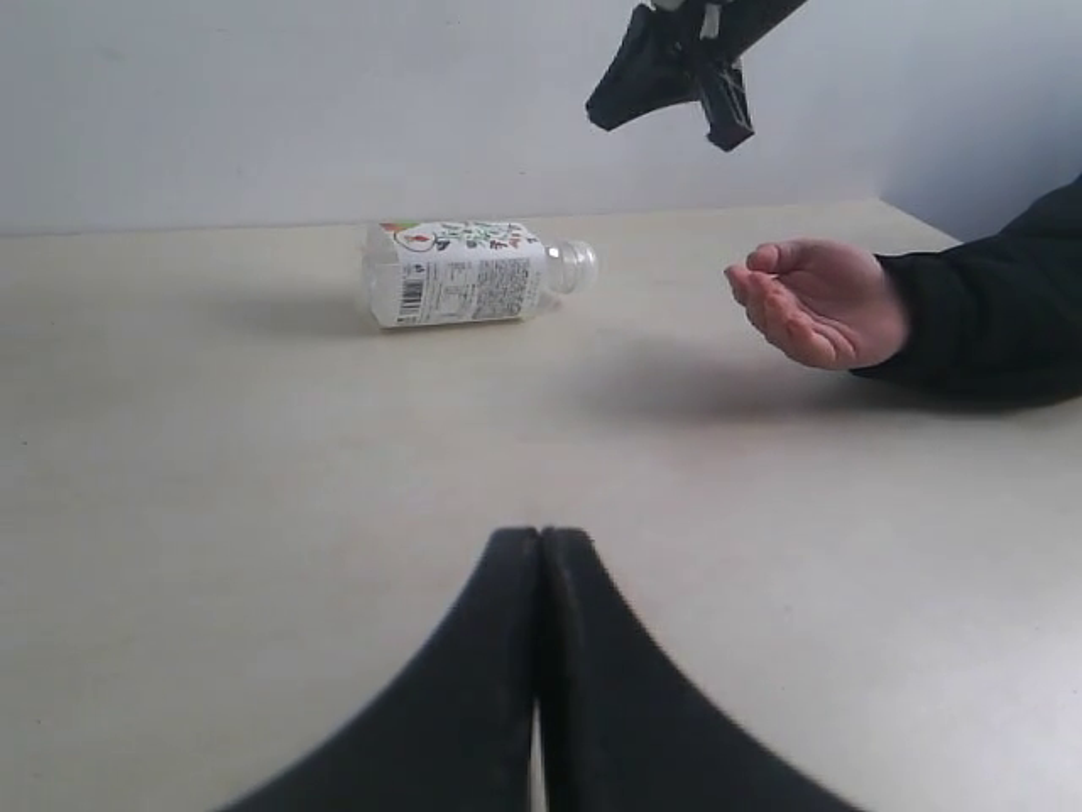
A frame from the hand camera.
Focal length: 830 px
How wide is the white printed label where the fingers would close on it? Answer: around 6.9 cm
